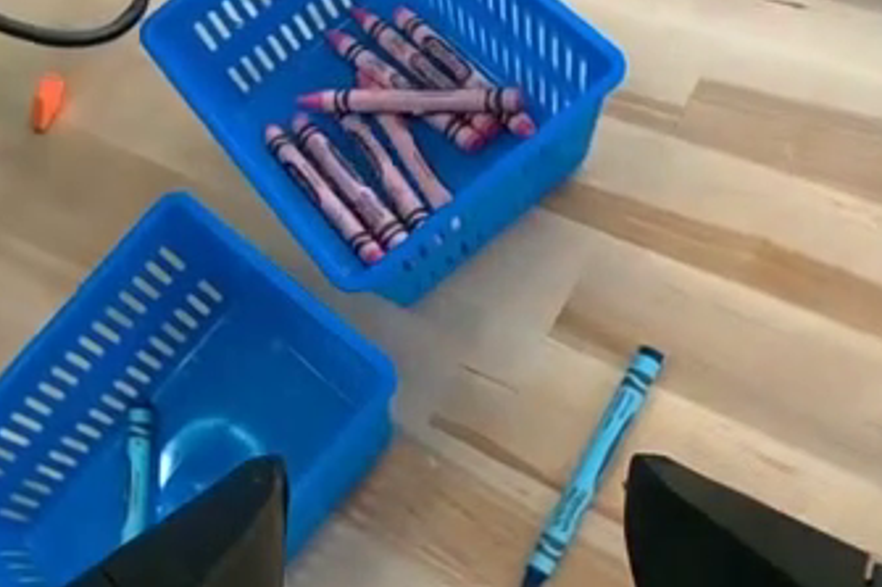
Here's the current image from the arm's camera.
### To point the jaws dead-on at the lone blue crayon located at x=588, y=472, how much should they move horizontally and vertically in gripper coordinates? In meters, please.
0.05 to the right / 0.08 down

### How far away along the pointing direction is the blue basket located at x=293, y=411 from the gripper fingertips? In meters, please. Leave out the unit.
0.19

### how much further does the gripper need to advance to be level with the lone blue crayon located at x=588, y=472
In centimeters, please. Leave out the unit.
15

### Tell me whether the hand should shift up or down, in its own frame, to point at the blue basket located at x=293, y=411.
down

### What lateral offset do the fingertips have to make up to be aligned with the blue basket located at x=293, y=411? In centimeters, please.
5 to the left

